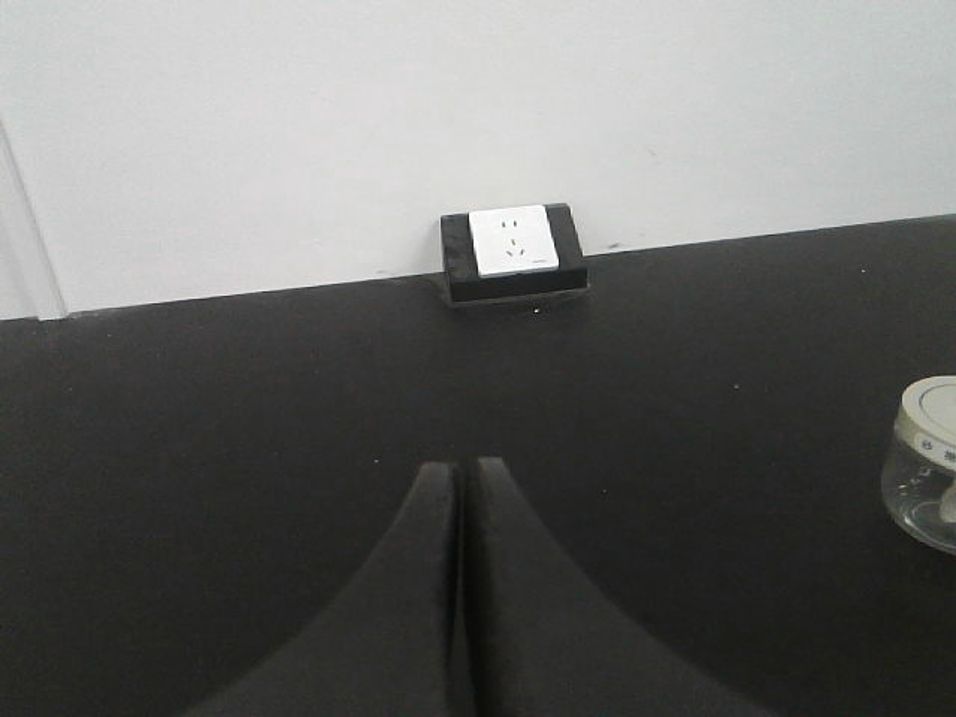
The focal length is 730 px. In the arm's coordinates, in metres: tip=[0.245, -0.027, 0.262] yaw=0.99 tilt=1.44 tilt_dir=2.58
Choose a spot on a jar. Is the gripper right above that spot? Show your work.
Jar: at (920, 459)
Where the gripper would land: below the image
Offset right in the image ≈ 0.240 m
Offset up in the image ≈ 0.223 m
Image right, in the arm's axes = (cos(yaw), sin(yaw)) = (cos(0.99), sin(0.99)) = (0.549, 0.836)
Image up, in the arm's axes = (-sin(yaw), cos(yaw)) = (-0.836, 0.549)
Move = offset right · image right + offset up · image up = 0.240 · (0.549, 0.836) + 0.223 · (-0.836, 0.549) = (-0.055, 0.323) m
New position = tip + move = (0.245, -0.027) + (-0.055, 0.323) = (0.190, 0.296) m
Length of the move = √((-0.055)² + 0.323²) = 0.328 m
Lined up (within 0.02 m)? 0.328 ≥ 0.02, so no
